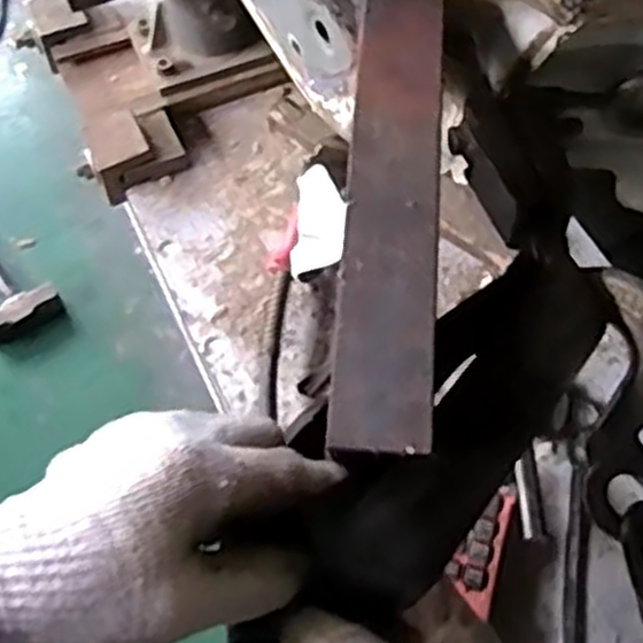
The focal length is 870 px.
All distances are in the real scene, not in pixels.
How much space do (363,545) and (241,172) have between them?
815 millimetres

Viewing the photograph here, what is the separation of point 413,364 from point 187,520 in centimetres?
12.0

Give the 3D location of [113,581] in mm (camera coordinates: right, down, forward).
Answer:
(-76, 94, 340)

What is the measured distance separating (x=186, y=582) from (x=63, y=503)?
5.7 centimetres

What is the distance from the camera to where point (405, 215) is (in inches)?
16.89

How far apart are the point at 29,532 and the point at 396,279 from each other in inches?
7.42

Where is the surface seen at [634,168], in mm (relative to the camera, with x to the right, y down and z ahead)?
(250, -123, 665)

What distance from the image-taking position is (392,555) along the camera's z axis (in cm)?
38.9

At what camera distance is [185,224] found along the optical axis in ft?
3.613

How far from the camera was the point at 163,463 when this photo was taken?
35.5 centimetres

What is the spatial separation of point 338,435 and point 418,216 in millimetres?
116

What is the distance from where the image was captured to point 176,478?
0.350m

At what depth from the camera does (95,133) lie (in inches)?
44.71

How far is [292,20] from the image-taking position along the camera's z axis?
2.341 feet

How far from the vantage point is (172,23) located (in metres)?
1.175

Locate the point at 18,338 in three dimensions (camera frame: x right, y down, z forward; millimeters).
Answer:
(-541, 23, 1625)

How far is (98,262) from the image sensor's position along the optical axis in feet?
5.628

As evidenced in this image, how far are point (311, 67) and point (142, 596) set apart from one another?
0.465m
